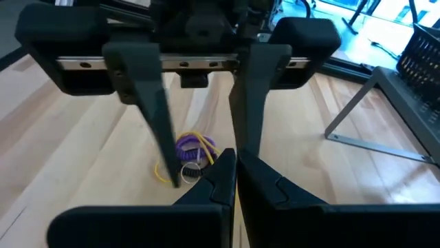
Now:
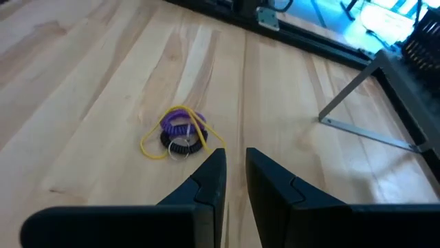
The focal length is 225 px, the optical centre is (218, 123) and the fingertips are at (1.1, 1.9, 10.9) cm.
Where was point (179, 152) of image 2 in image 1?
[191, 175]
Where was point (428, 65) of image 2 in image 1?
[424, 79]
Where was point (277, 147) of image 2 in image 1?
[284, 164]
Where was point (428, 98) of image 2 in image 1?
[427, 109]
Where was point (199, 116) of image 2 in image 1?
[208, 140]
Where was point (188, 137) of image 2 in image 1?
[199, 161]
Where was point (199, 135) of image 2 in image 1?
[209, 158]
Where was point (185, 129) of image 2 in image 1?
[196, 153]
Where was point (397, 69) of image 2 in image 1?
[393, 84]
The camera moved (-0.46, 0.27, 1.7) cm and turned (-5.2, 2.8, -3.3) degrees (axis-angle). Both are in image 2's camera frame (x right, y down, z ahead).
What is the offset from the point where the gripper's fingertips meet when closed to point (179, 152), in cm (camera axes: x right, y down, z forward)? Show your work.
Match in image 1: (191, 175)
Lens distortion: small
Without the rotation = (191, 175) rotated by (5.2, -2.8, 3.3) degrees = (178, 152)
Parallax in x = 178 − 179 = -1 px, too small to triangulate
Depth by eye ≈ 25.3 cm
Right of the camera = (x − centre x) × depth / focal length = (179 − 218) × 25.3 / 225 = -4.4 cm
Down from the camera = (y − centre y) × depth / focal length = (152 − 123) × 25.3 / 225 = 3.3 cm
From the fingertips = (right, down, depth) − fingertips = (-4.4, 3.3, 25.3) − (1.1, 1.9, 10.9) = (-5.5, 1.4, 14.4) cm
Would the fingertips close on that exact spot? no
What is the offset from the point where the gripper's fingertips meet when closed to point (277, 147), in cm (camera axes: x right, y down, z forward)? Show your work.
Match in image 1: (284, 164)
Lens distortion: small
Without the rotation = (284, 164) rotated by (5.2, -2.8, 3.3) degrees = (270, 146)
Parallax in x = 270 − 277 = -7 px, too small to triangulate
Depth by eye ≈ 31.0 cm
Right of the camera = (x − centre x) × depth / focal length = (277 − 218) × 31.0 / 225 = 8.1 cm
Down from the camera = (y − centre y) × depth / focal length = (147 − 123) × 31.0 / 225 = 3.3 cm
From the fingertips = (right, down, depth) − fingertips = (8.1, 3.3, 31.0) − (1.1, 1.9, 10.9) = (7.0, 1.4, 20.1) cm
Would the fingertips close on that exact spot? no
